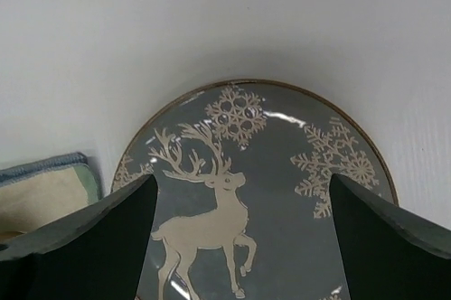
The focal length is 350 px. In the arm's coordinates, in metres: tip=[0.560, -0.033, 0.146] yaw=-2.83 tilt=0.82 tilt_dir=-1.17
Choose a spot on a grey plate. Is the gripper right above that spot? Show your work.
Grey plate: pixel (242, 276)
Going straight down, the gripper lands at: (258, 155)
Error right in the image: about -0.014 m
Error up in the image: about -0.098 m
Image right, in the arm's axes = (cos(yaw), sin(yaw)) = (cos(-2.83), sin(-2.83)) = (-0.952, -0.307)
Image up, in the arm's axes = (-sin(yaw), cos(yaw)) = (0.307, -0.952)
Move = error right * image right + error up * image up = -0.014 * (-0.952, -0.307) + (-0.098) * (0.307, -0.952) = (-0.017, 0.098) m
New position = tip + move = (0.560, -0.033) + (-0.017, 0.098) = (0.543, 0.065) m
Distance to move = sqrt((-0.017)^2 + 0.098^2) = 0.099 m
Lined up (within 0.02 m)? 0.099 >= 0.02, so no
